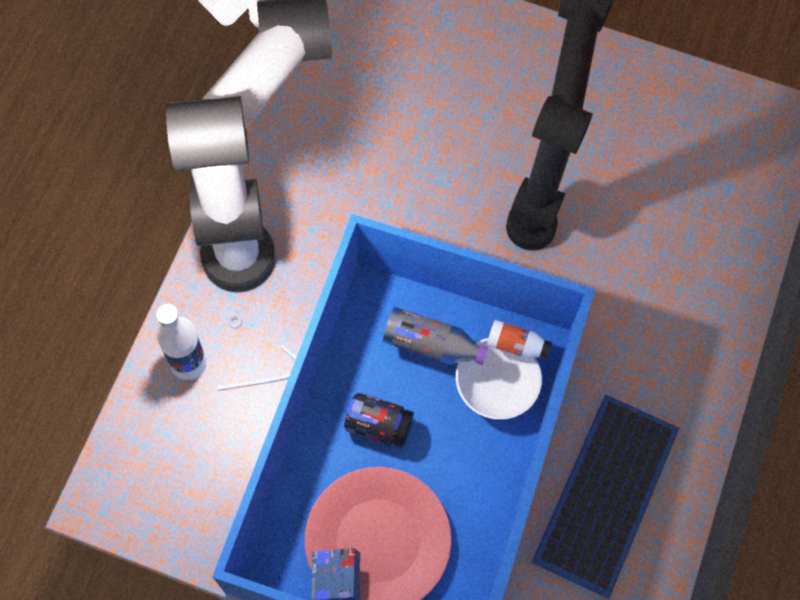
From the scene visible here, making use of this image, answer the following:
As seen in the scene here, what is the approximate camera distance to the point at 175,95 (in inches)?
122.21

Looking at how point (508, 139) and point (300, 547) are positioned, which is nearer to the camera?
point (300, 547)

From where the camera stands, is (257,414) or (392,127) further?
(392,127)

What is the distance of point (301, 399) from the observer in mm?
2003

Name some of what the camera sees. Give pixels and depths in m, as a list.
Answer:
- bowl [499,383]: 2.070 m
- plate [384,531]: 1.979 m

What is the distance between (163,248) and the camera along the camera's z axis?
2956mm

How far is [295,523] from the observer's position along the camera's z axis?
1985 mm

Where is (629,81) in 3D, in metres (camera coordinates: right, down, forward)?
(0.416, -0.396, 2.287)

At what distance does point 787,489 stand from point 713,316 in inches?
32.41

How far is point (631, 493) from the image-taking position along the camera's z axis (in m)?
1.997

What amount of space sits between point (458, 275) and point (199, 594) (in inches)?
41.20

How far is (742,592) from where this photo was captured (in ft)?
8.834

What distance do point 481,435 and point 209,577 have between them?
48.4cm

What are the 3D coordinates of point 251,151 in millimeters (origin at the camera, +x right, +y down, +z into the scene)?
(-262, -262, 2223)

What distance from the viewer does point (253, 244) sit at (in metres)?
2.058

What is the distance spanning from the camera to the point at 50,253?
2947 millimetres

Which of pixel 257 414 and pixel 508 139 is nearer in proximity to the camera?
pixel 257 414

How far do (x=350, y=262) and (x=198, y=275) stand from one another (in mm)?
272
